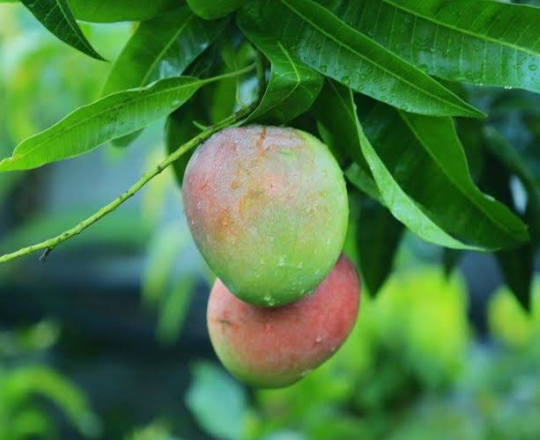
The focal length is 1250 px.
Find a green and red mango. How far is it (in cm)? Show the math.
Pixel: (267, 210)
Edges: (237, 128), (297, 298)
Size in pixels = sqrt((297 - 237)^2 + (298 - 128)^2) = 180 px
Actual size: about 10.0 cm
Distance from the camera = focal length * actual size / size in pixels = 1250 * 10.0 / 180 = 69.4 cm
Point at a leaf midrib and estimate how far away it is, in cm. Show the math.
Pixel: (85, 120)
Edges: (0, 160), (194, 81)
Size in pixels = sqrt((194 - 0)^2 + (160 - 81)^2) = 209 px
Actual size: about 11.5 cm
Distance from the camera = focal length * actual size / size in pixels = 1250 * 11.5 / 209 = 68.8 cm
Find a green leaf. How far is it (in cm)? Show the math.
Pixel: (393, 187)
Edges: (333, 83), (447, 246)
Size in pixels = sqrt((447 - 333)^2 + (246 - 83)^2) = 199 px
Actual size: about 11.4 cm
Distance from the camera = focal length * actual size / size in pixels = 1250 * 11.4 / 199 = 71.6 cm
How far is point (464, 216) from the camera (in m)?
0.799
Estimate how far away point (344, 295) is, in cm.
80.2
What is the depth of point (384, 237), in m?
1.020
